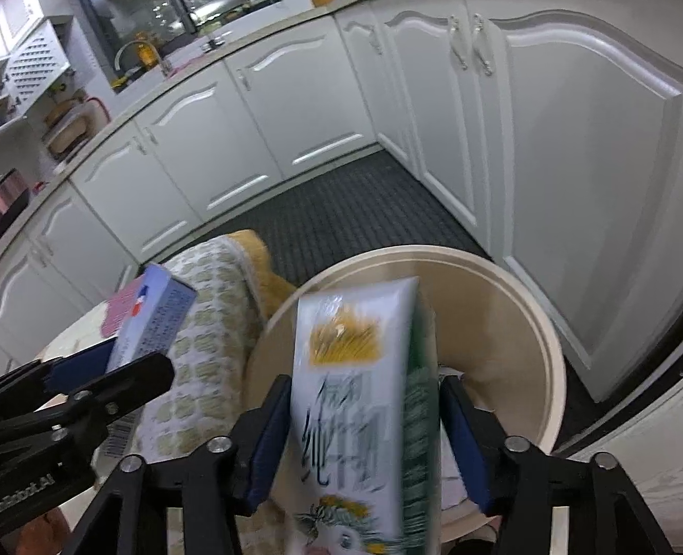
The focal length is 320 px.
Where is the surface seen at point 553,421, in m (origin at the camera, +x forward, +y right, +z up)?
(0.158, 0.139, -0.092)

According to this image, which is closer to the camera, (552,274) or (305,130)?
(552,274)

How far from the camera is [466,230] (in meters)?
0.90

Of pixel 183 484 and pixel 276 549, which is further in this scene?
pixel 276 549

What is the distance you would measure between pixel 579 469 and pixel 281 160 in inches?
58.01

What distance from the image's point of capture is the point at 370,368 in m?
0.11

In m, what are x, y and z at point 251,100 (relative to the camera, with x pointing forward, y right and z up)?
(1.139, -0.381, 0.741)

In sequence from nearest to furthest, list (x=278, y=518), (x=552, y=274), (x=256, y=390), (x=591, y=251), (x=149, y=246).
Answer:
(x=278, y=518) < (x=256, y=390) < (x=591, y=251) < (x=552, y=274) < (x=149, y=246)

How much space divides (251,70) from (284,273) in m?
0.85

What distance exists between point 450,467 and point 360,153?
1379mm

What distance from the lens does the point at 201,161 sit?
1257mm

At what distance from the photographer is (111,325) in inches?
12.01

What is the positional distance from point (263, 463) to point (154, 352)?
78 mm

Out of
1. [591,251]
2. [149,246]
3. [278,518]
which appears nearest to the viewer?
[278,518]

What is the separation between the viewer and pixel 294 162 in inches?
54.53

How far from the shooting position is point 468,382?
0.40m

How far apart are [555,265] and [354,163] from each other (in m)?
1.12

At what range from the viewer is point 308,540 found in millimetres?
85

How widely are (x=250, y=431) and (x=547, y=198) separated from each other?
521mm

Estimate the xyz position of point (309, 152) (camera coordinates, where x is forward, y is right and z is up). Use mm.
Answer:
(1372, -153, 574)

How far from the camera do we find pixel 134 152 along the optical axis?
1.11m

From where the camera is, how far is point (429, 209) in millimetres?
1016

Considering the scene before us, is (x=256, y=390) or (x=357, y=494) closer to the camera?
(x=357, y=494)
